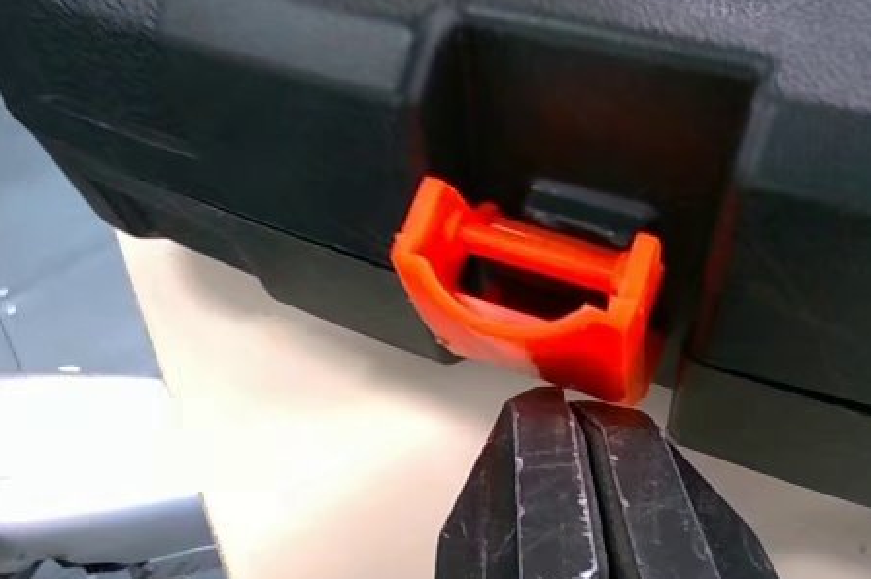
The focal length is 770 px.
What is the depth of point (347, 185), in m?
0.090
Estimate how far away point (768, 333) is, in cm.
7.9
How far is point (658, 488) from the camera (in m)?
0.073
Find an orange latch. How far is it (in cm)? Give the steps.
Pixel: (595, 348)
Opposite edges: (508, 366), (544, 229)
Size in pixels = √((544 - 508)² + (366 - 229)²) = 142 px
Physical size ≈ 1.5 cm
Depth = focal length × physical size / size in pixels = 770 × 1.5 / 142 = 8.1 cm
